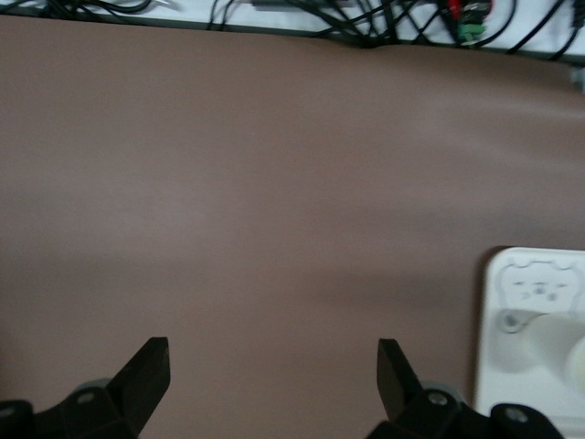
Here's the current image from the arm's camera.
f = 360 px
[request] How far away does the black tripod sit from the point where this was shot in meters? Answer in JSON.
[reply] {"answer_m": null}
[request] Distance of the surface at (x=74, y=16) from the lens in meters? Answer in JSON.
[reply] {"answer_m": 0.406}
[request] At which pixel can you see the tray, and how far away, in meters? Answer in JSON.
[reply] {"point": [526, 275], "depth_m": 0.411}
